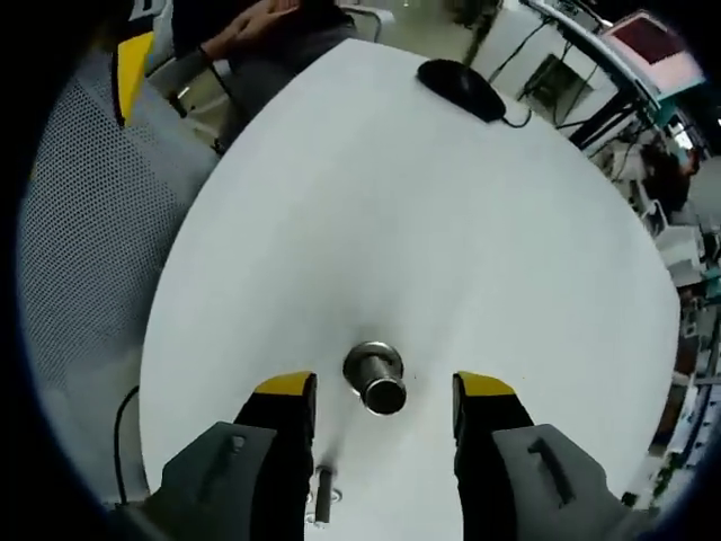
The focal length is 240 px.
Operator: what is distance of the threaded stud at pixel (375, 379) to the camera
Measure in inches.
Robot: 3.6 in
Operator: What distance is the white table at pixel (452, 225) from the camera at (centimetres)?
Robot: 17.9 cm
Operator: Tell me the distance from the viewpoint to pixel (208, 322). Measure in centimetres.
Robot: 14.4 cm
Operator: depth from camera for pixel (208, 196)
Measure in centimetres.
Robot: 16.1 cm
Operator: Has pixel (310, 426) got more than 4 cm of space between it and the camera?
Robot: Yes
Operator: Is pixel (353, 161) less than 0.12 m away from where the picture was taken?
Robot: No
